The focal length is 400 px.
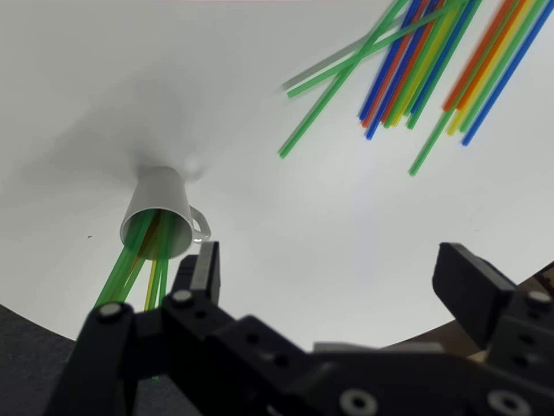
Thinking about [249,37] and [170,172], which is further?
[170,172]

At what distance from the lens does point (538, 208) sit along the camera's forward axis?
28.45 inches

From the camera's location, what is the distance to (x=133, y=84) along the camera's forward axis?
452mm

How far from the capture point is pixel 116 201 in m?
0.545

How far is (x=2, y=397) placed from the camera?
2055 mm

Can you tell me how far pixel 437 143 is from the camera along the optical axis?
1.941ft

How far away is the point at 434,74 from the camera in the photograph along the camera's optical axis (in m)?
0.518

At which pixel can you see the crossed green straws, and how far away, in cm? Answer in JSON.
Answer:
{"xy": [359, 58], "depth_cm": 48.1}

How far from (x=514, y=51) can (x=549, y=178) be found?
260 millimetres

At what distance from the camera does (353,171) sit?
592 mm

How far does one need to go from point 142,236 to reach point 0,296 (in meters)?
0.327

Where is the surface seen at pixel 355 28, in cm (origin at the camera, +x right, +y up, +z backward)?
(8.9, 20.8, -46.5)

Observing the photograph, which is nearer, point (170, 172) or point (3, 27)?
point (3, 27)

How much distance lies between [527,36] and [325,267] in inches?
17.22

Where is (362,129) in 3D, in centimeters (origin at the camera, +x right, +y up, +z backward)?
(11.6, 10.8, -55.1)

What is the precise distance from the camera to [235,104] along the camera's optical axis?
1.613 ft

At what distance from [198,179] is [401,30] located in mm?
315

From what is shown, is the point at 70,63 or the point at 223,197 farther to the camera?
the point at 223,197
